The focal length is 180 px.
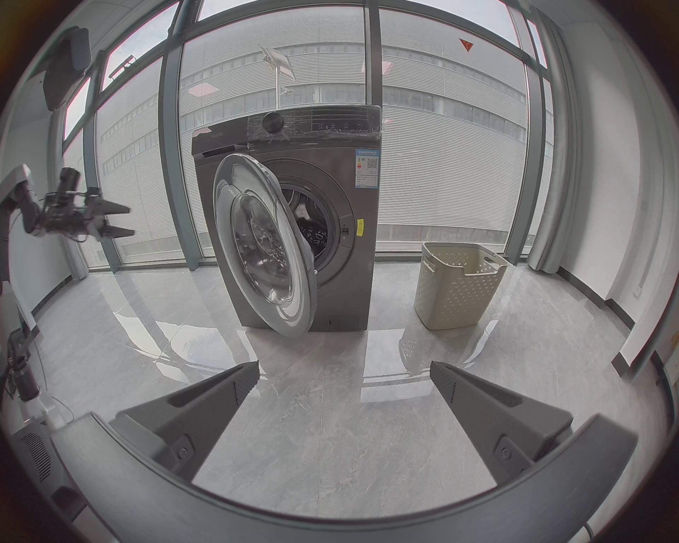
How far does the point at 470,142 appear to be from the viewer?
3.227ft

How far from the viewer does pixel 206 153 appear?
42.4 centimetres

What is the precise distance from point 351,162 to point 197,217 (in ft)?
4.736

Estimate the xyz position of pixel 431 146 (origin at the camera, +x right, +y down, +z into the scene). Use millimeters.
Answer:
(612, -837, 1016)

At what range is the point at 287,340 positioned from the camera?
75.4cm

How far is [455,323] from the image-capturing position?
76.1 centimetres

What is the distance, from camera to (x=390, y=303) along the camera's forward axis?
97.0 cm

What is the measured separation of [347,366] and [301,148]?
741 millimetres

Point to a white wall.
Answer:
[616, 177]

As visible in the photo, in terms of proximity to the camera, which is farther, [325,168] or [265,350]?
[265,350]

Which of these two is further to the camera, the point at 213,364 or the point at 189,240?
the point at 189,240

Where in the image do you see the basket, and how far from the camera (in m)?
[459, 285], 0.650 m

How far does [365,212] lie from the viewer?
533 millimetres

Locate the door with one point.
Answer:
(266, 245)

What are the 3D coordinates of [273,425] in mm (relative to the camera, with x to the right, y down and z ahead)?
(-209, 484, 441)

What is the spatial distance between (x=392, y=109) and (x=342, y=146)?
2.831ft

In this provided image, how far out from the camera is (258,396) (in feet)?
1.721

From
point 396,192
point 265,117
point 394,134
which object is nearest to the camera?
point 265,117

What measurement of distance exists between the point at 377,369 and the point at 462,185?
1393mm

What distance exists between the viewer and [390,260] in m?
1.411
